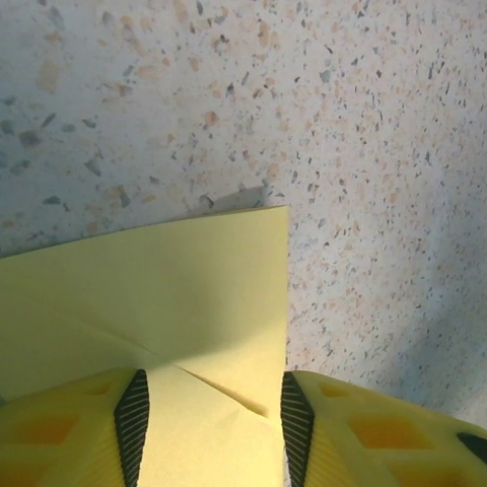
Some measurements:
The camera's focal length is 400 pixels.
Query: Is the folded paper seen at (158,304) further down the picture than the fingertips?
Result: No.
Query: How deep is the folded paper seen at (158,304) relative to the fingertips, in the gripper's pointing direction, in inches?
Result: 0.3 inches.
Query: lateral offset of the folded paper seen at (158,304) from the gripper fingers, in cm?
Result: 1.3 centimeters to the left.
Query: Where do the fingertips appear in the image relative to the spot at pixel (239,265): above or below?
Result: Below.
